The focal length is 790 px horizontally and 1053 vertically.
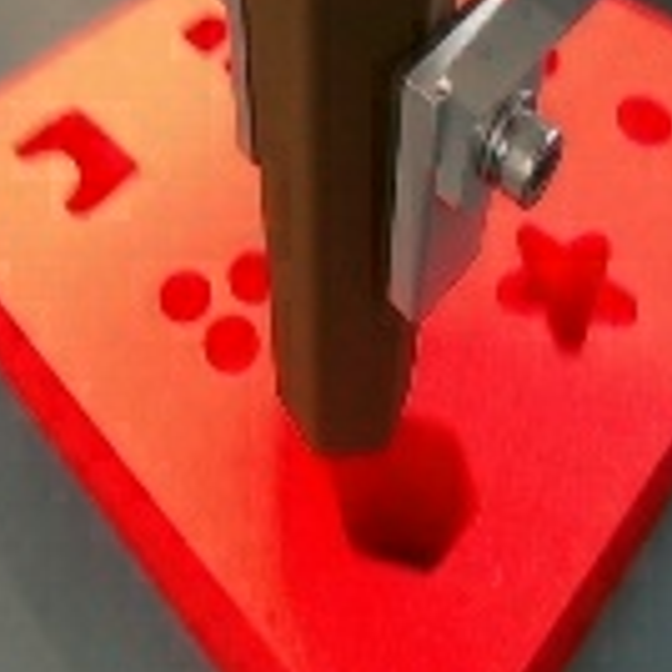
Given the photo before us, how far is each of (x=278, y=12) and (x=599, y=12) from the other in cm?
21.0

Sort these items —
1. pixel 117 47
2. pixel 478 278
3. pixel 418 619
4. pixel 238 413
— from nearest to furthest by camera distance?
pixel 418 619
pixel 238 413
pixel 478 278
pixel 117 47

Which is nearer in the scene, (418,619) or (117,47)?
(418,619)

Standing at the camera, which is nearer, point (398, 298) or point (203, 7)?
point (398, 298)

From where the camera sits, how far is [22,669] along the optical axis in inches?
8.61

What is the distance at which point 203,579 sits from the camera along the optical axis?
0.19m

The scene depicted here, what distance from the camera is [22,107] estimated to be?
27.2cm

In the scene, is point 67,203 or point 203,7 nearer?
point 67,203

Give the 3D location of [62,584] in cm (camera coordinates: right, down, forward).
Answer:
(-8.2, 5.6, 23.3)

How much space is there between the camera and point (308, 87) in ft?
0.41

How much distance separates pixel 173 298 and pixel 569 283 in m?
0.12

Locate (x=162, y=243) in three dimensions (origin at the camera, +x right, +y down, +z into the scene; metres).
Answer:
(-0.052, -0.021, 0.234)

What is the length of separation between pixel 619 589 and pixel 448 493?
0.06 meters

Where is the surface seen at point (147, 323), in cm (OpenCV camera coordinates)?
(-5.2, -0.3, 21.7)

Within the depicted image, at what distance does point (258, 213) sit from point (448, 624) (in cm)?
11.4

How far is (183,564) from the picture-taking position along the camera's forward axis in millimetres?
195

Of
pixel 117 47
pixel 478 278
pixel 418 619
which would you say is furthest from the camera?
pixel 117 47

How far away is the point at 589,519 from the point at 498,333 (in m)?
0.05

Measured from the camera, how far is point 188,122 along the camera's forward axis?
266 mm

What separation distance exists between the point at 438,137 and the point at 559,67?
0.18 metres

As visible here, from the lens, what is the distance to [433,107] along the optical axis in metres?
0.12

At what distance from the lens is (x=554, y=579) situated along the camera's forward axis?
176 millimetres

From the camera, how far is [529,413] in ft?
0.66
